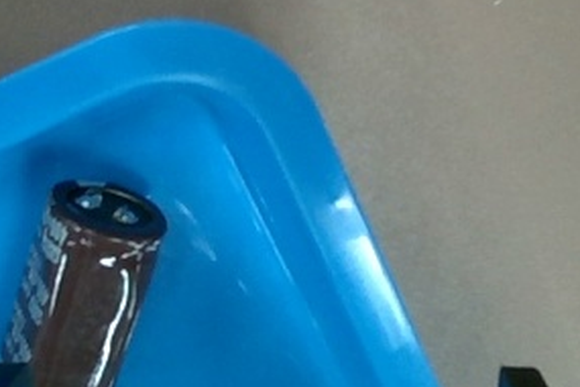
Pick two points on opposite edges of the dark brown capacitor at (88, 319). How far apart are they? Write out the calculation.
Real size ≈ 2.9 cm
Endpoints: (19, 295), (131, 334)
Apparent size = √((131 - 19)² + (334 - 295)²) = 119 px
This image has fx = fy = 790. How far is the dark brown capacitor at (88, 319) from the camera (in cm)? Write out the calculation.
Distance = focal length × real size / apparent size = 790 × 2.9 / 119 = 19.3 cm
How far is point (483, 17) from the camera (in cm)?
21.7
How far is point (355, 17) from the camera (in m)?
0.21
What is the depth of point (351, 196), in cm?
18.8
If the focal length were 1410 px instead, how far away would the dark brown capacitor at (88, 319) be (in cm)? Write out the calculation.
Distance = focal length × real size / apparent size = 1410 × 2.9 / 119 = 34.4 cm
